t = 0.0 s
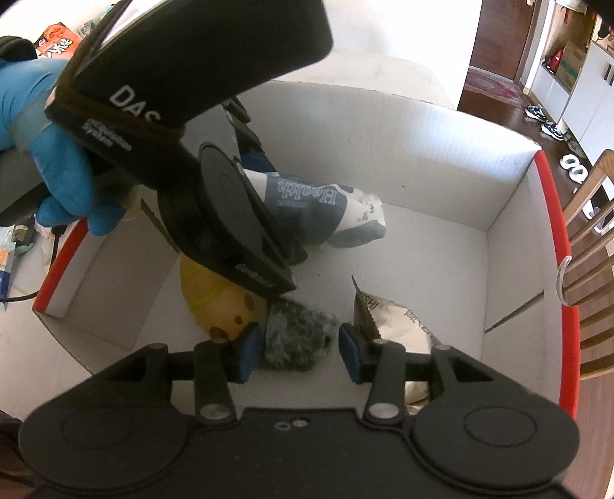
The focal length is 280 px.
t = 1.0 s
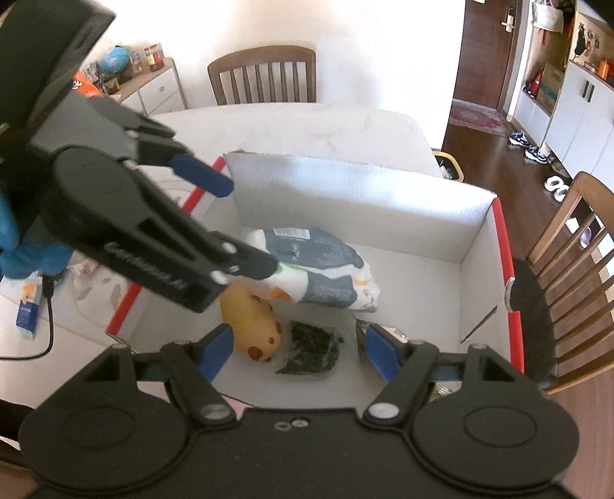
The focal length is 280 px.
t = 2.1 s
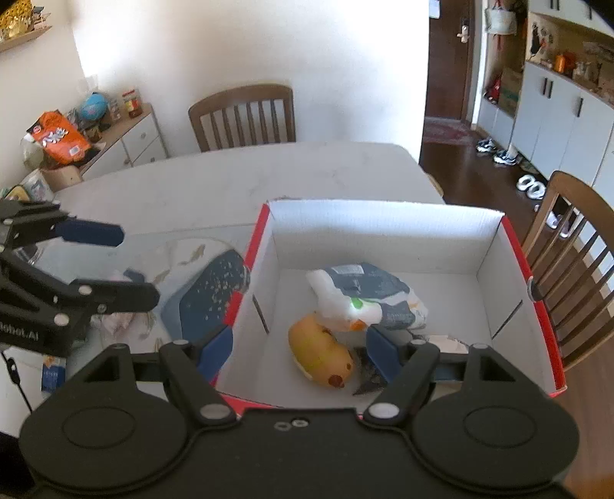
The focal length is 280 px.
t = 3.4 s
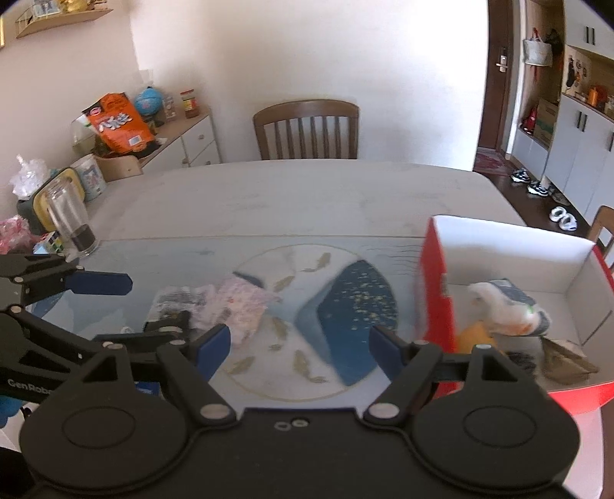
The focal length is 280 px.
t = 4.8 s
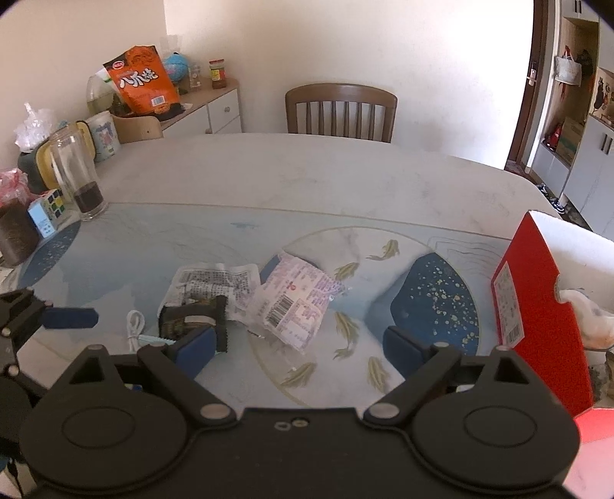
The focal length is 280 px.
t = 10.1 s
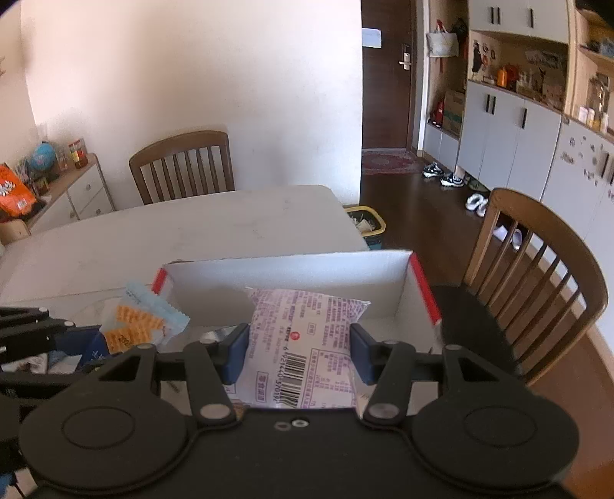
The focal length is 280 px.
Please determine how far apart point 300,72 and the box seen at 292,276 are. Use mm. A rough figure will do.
1063

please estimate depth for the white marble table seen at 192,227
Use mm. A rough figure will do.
547

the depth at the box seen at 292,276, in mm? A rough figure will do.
303

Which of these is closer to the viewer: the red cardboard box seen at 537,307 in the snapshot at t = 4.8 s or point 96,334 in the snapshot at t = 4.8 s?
red cardboard box seen at 537,307 in the snapshot at t = 4.8 s

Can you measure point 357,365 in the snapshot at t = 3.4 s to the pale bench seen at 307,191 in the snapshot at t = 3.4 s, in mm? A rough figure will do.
374

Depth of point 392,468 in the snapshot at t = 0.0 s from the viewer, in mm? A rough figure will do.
40

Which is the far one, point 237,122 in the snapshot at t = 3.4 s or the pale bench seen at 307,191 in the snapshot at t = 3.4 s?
point 237,122 in the snapshot at t = 3.4 s

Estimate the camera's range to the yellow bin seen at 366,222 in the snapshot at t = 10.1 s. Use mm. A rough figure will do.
1420

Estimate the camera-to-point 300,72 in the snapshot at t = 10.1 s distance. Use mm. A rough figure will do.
1001

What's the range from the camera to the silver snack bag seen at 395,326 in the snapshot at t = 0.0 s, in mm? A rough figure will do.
135

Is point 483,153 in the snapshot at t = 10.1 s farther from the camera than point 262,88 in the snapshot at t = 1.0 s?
Yes.

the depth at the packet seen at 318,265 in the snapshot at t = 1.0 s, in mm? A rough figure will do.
236

